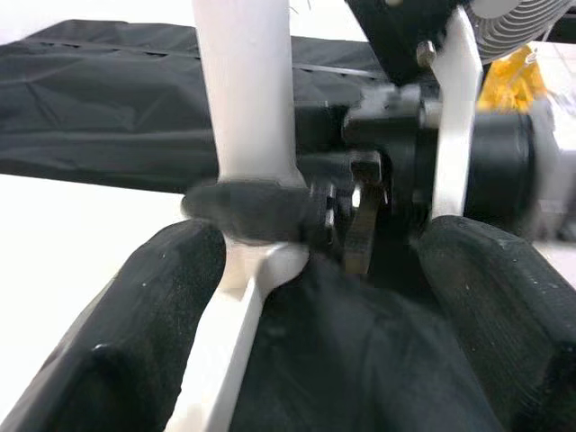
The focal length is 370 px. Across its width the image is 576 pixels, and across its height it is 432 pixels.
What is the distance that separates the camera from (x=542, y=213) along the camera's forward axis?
4.55 inches

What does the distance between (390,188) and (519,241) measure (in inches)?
2.27

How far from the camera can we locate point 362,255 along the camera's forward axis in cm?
11.2

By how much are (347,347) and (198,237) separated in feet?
0.453

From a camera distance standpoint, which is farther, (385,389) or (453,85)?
(385,389)

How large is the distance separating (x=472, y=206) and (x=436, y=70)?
0.047m

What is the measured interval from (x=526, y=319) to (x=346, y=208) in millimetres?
77

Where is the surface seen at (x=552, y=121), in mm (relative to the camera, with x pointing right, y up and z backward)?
(78, 29, -108)

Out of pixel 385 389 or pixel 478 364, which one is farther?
pixel 385 389

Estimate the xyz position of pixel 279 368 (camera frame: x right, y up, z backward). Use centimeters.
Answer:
(-0.6, -7.7, -18.7)

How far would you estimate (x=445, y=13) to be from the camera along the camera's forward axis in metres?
0.093

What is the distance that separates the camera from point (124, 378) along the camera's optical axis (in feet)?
0.183

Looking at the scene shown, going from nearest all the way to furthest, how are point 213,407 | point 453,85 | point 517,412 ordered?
point 517,412 → point 453,85 → point 213,407

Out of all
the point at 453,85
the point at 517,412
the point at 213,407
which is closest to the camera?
the point at 517,412

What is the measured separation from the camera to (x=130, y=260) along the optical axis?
7.1 cm

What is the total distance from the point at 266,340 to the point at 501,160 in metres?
0.143

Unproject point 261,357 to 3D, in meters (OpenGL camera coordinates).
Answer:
(-0.016, -0.072, -0.191)

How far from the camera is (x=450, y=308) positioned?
8.4 cm

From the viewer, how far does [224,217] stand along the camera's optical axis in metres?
0.133

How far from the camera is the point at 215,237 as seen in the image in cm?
9.4

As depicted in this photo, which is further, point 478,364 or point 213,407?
point 213,407

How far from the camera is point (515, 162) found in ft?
0.373
